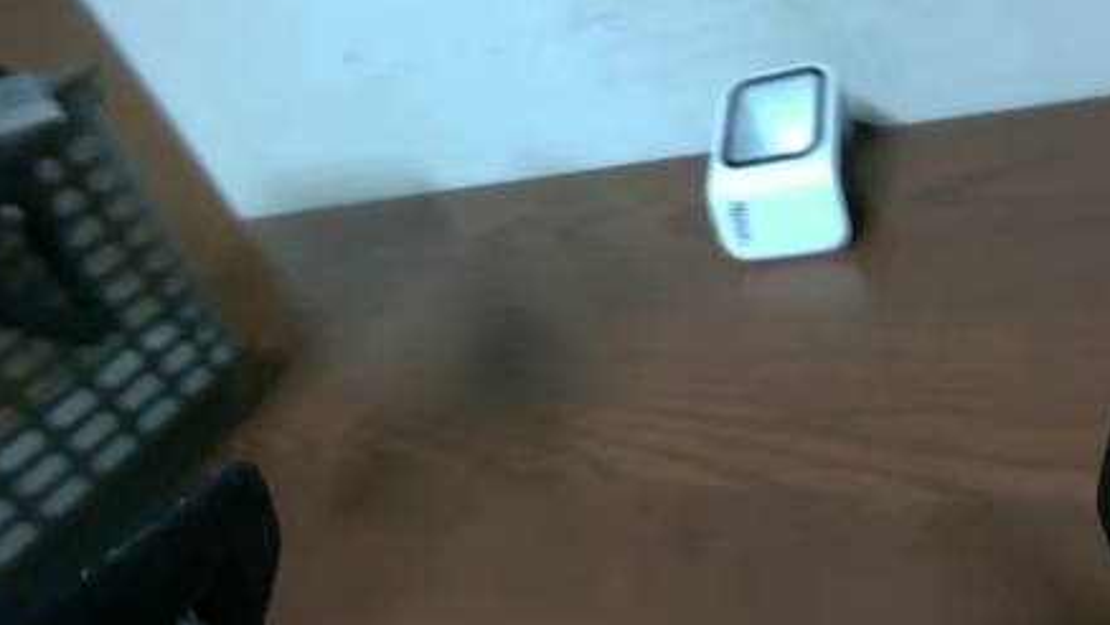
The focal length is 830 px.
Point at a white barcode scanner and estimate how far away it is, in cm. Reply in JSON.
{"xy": [778, 189], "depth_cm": 50.7}
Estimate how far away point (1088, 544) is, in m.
0.316
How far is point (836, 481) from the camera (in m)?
0.383
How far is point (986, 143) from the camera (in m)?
0.567
